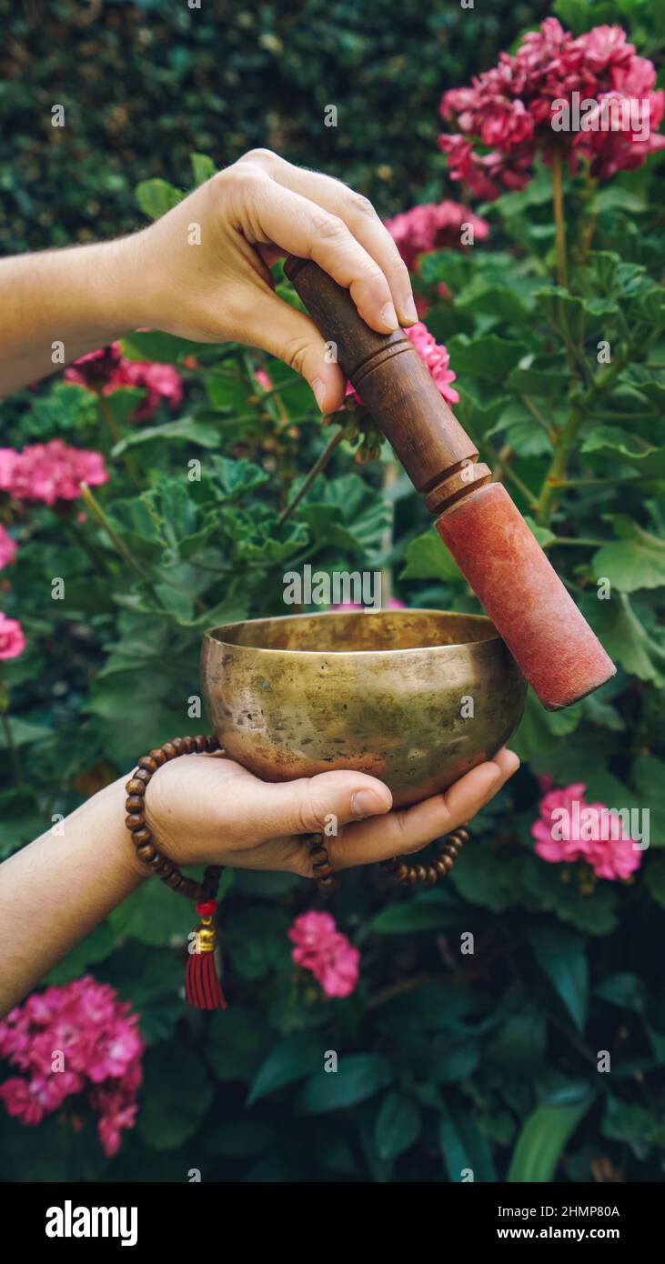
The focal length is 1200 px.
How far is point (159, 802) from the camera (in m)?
0.481
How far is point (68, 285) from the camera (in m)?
0.567
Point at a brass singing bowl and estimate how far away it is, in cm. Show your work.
Position in the image: (363, 697)
Opposite edges: (204, 692), (522, 699)
Apparent span = √((522 − 204)² + (699 − 692)²) = 318 px
True span ≈ 12.0 cm
Depth = focal length × true span ÷ apparent span = 1200 × 12.0 ÷ 318 = 45.3 cm
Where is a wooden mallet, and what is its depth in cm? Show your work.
Position in the image: (463, 496)
Opposite edges: (292, 258), (584, 694)
Apparent span = √((584 − 292)² + (694 − 258)²) = 525 px
True span ≈ 19.8 cm
Depth = focal length × true span ÷ apparent span = 1200 × 19.8 ÷ 525 = 45.3 cm
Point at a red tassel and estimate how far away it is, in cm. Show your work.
Position in the image: (204, 962)
Opposite edges: (204, 900), (204, 1008)
Apparent span = 1008 − 900 = 108 px
True span ≈ 4.6 cm
Depth = focal length × true span ÷ apparent span = 1200 × 4.6 ÷ 108 = 51.1 cm
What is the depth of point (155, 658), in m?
0.661
